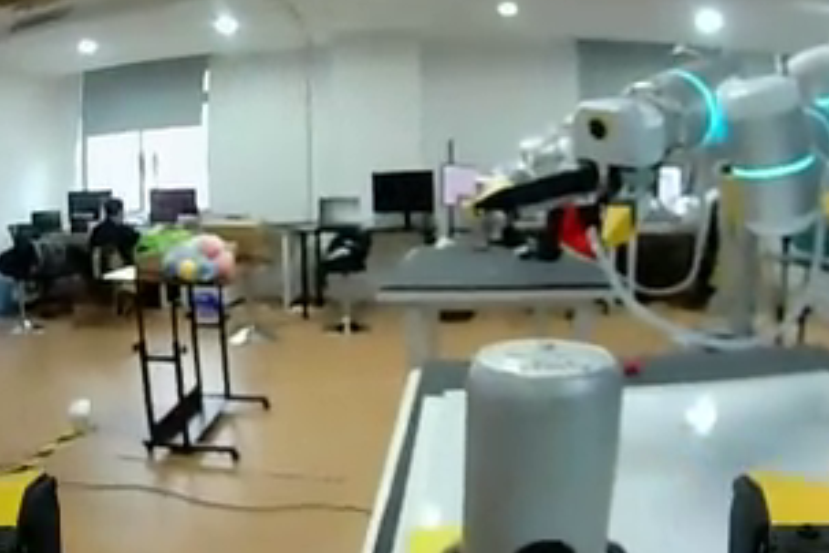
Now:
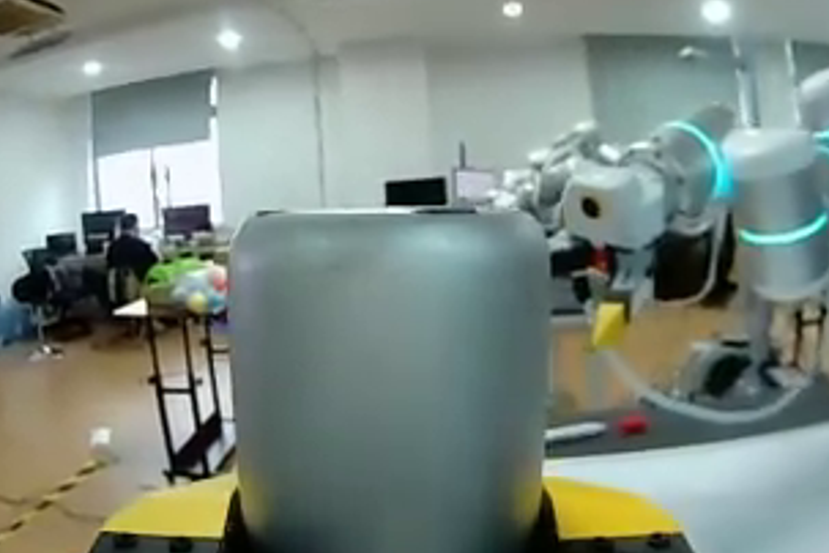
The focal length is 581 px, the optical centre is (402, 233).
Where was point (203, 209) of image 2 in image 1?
[190, 193]
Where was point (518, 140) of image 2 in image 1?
[507, 137]
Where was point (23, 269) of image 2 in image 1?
[8, 243]
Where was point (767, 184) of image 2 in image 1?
[758, 124]
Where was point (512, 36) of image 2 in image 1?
[506, 36]
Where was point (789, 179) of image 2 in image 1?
[778, 119]
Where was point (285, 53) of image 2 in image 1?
[280, 42]
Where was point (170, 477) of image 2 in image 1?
[150, 447]
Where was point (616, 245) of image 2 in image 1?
[620, 164]
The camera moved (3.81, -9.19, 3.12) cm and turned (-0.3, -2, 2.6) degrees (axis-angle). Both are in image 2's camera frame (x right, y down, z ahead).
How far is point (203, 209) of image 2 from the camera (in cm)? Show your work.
Same point in image 1: (190, 193)
Lens distortion: too large to triangulate
Estimated depth ≈ 513.8 cm
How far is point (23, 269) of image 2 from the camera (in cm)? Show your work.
Same point in image 1: (8, 243)
Lens distortion: too large to triangulate
Estimated depth ≈ 463.2 cm
